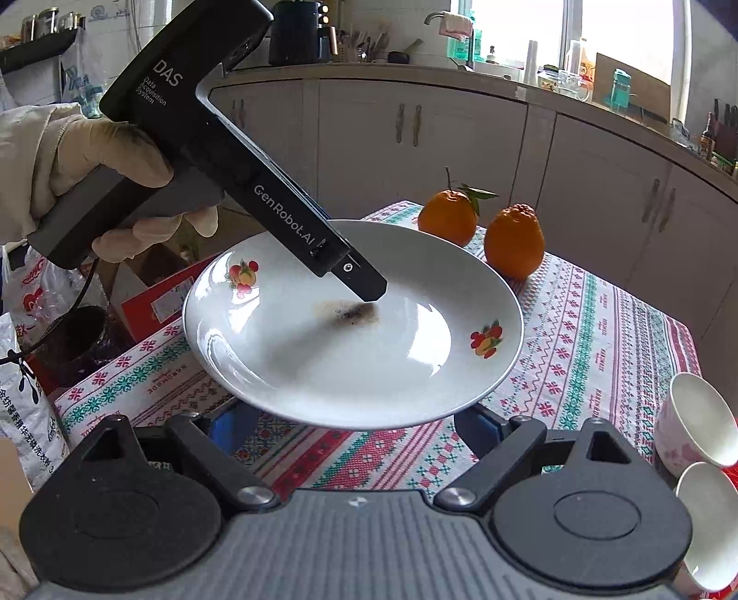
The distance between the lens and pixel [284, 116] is 48.2in.
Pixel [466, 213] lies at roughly 16.3in from the camera.
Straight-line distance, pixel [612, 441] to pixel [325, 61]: 59.1in.
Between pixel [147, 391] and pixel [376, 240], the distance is 8.5in.
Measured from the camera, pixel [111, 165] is 4.9in away.
